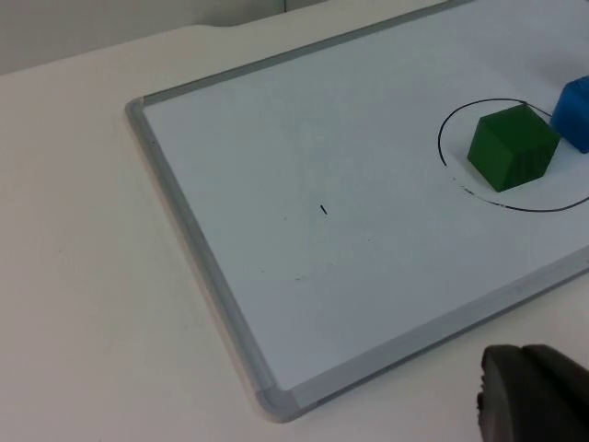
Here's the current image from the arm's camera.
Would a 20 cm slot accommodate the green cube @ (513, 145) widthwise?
yes
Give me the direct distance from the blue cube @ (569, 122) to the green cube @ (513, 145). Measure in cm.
That's roughly 8.2 cm.
